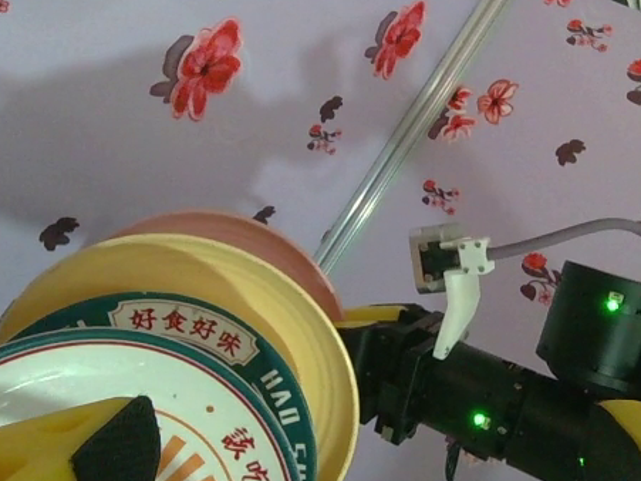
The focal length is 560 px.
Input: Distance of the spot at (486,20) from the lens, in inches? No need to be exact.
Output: 32 in
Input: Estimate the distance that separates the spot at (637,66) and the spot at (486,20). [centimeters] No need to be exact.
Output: 23 cm
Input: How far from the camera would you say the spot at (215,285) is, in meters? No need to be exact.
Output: 0.31 m
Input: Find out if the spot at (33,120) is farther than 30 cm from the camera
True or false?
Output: True
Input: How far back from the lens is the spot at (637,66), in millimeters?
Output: 711 mm
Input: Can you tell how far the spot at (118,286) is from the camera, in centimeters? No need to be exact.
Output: 30 cm
